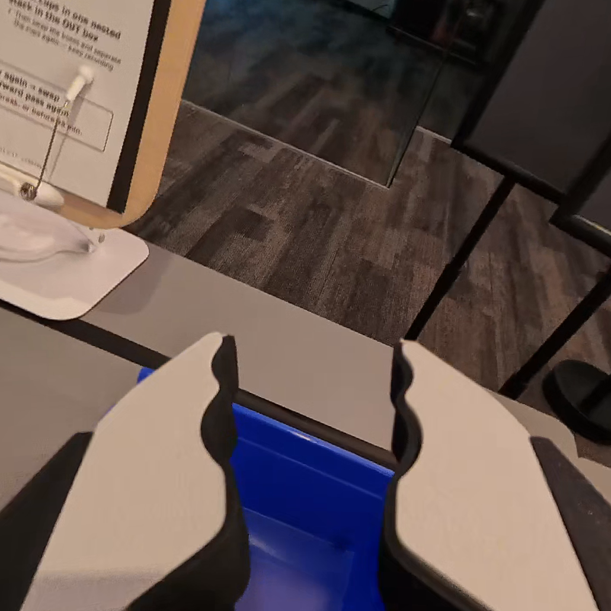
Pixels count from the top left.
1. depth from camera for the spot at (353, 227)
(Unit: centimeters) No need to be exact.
236 centimeters.
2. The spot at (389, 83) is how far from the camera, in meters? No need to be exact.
4.57 meters.
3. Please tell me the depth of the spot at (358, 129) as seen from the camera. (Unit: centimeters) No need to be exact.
342 centimeters.
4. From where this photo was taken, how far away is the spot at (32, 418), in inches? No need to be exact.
15 inches.
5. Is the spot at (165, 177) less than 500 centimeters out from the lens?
Yes.
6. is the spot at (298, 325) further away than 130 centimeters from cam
No.
